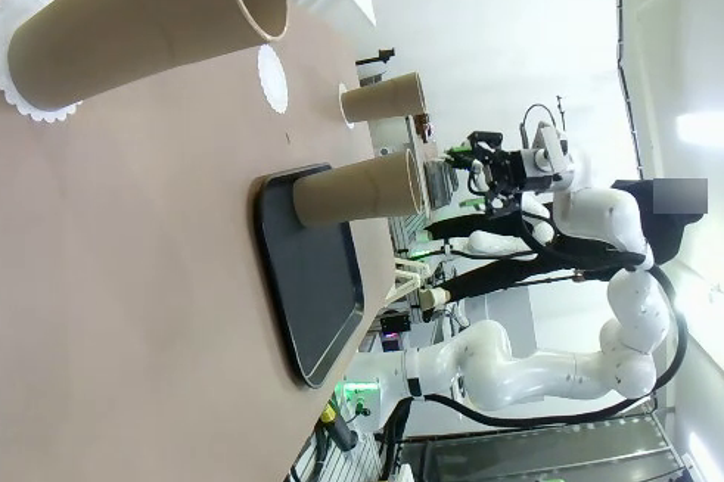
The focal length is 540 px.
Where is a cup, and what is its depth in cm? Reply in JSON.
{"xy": [381, 186], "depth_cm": 62.1}
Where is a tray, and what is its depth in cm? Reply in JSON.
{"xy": [311, 269], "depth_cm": 76.0}
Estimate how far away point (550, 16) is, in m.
2.60
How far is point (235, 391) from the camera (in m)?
0.47
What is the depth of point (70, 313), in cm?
27.5
